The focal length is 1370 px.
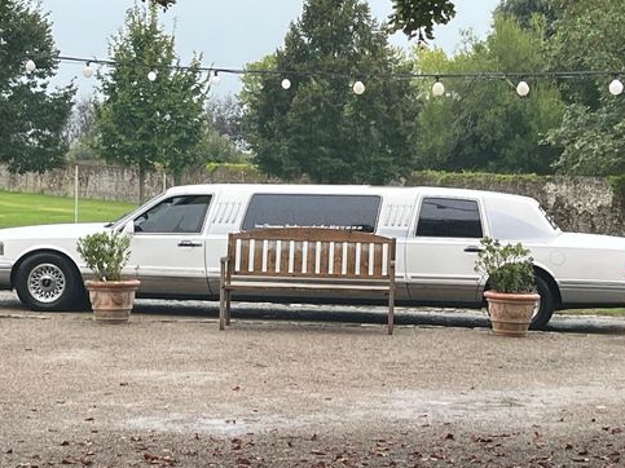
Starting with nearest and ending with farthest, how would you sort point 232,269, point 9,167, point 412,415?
point 412,415 → point 232,269 → point 9,167

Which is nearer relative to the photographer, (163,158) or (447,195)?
(447,195)

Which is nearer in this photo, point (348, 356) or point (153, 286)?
point (348, 356)

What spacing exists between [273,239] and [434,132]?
4617 centimetres

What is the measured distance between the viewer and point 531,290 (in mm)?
14192

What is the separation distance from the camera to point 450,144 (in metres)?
59.9

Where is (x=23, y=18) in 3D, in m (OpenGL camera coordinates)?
(-8.43, 6.30, -40.03)

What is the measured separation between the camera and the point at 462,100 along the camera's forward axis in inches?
2353

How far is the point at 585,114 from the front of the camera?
4296 cm

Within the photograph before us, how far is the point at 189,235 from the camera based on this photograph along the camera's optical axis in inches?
621

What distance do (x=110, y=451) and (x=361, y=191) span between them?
904cm

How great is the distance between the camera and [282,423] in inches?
326

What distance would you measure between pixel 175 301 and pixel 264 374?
7.59 m

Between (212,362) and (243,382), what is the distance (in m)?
1.18

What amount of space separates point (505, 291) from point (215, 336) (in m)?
3.02

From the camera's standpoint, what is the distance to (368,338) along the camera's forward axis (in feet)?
44.4

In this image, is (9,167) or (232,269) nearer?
(232,269)

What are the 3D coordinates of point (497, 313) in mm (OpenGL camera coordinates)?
(1885, -811, -13895)

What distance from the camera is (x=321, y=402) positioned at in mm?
9168

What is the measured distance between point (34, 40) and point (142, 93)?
352 centimetres

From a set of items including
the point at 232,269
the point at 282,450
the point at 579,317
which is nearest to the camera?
the point at 282,450

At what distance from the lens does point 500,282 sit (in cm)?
1396

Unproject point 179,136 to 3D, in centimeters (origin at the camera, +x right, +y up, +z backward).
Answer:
(-403, 296, -4142)
